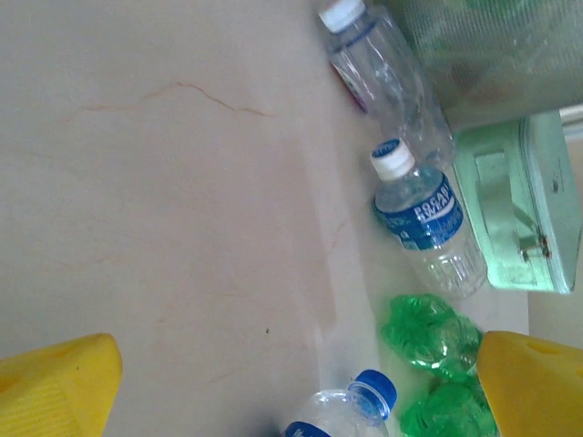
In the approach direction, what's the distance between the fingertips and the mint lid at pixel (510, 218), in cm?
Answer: 32.0 cm.
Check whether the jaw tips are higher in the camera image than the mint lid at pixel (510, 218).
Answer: No.
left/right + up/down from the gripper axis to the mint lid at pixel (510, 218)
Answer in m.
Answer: Right: 0.261 m, down: 0.115 m.
